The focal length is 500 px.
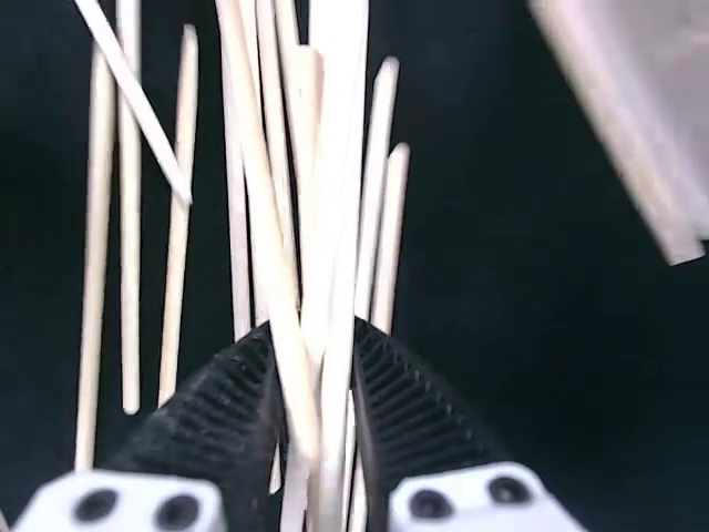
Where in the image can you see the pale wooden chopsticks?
(332, 167)

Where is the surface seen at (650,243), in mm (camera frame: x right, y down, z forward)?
(115, -9, 203)

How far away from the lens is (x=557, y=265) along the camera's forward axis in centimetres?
19.9

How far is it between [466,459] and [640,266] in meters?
0.15

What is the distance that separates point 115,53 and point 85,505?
5.64 inches

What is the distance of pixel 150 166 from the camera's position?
0.17 meters

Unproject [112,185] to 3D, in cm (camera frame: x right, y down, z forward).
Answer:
(-8.7, -2.8, 17.2)

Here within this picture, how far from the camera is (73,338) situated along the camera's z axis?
17.9 centimetres

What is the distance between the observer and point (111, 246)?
0.575ft

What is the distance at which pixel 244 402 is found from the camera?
0.10 meters

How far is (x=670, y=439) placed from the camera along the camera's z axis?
0.22 metres

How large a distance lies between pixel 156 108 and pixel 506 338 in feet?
0.51

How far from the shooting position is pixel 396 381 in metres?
0.11

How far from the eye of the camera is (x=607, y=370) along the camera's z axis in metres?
0.21

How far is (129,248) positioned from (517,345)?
0.498 feet
